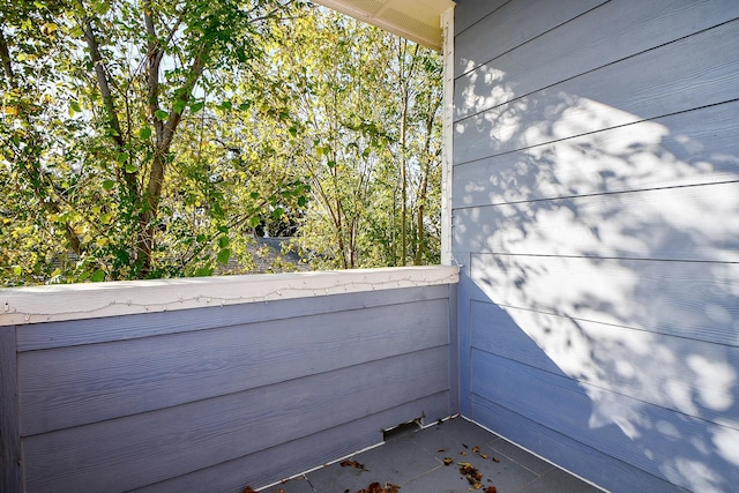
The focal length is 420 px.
Estimate the camera's range to the wood siding plank at (214, 361). -> 1.57 m
